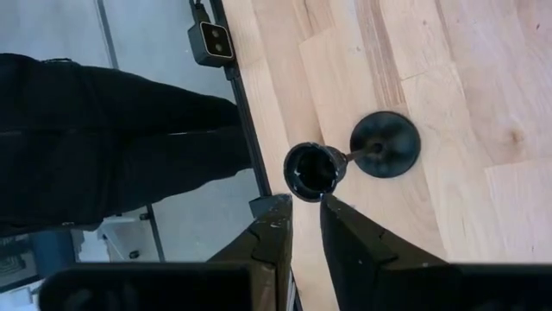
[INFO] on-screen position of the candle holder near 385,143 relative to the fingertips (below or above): above
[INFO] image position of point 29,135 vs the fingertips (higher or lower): higher
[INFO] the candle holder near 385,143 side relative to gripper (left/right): right
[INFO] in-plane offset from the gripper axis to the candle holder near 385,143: right: 9.8 cm and down: 3.0 cm
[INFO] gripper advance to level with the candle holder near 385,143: 17.1 cm
